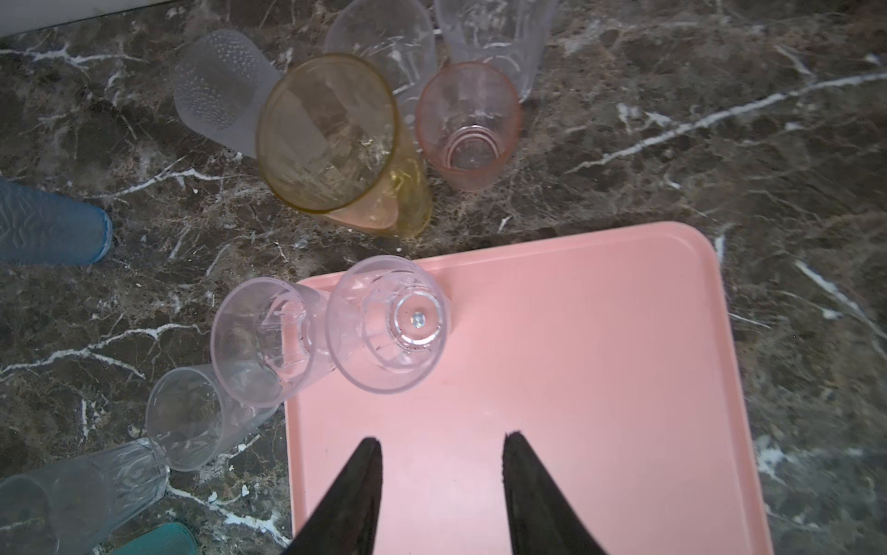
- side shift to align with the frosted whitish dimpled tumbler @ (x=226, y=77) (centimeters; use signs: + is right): -17.6
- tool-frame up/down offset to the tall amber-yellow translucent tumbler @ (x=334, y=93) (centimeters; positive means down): -9.4
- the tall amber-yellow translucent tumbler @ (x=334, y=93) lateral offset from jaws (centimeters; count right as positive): -6.1
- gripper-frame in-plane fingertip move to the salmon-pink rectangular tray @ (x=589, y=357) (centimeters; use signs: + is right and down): (+12.5, +8.7)
